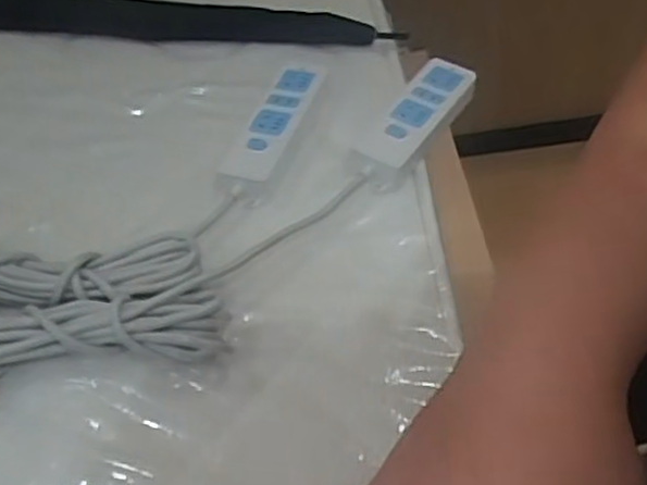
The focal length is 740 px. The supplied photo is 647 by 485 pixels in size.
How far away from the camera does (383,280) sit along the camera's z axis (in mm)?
621

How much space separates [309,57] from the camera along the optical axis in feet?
2.61

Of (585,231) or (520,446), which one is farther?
(585,231)

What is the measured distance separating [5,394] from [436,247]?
369mm

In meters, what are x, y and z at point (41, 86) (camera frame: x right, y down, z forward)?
(-0.309, -0.172, 0.796)

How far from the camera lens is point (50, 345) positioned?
0.56 m

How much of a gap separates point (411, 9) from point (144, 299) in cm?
92.2

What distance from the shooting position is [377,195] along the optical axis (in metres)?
0.68

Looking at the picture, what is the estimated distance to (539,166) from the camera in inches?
53.35

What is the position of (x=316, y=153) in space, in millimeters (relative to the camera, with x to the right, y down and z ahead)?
(-6, -84, 703)

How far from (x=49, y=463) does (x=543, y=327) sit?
0.39m

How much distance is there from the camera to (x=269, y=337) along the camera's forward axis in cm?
58.5

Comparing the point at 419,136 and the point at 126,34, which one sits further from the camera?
the point at 126,34

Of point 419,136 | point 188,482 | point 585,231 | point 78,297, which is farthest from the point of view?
point 419,136

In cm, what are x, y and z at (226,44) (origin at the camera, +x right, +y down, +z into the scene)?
(-10.9, -22.3, 82.6)

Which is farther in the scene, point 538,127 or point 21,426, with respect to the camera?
point 538,127

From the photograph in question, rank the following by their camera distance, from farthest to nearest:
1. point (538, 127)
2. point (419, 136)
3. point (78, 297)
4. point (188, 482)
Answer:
point (538, 127) → point (419, 136) → point (78, 297) → point (188, 482)

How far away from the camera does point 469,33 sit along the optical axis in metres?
1.38

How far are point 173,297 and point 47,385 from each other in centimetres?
11.9

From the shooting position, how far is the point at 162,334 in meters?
0.55

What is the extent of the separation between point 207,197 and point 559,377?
449 mm

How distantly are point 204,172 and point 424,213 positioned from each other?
20.4 cm

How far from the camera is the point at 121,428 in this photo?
541 mm
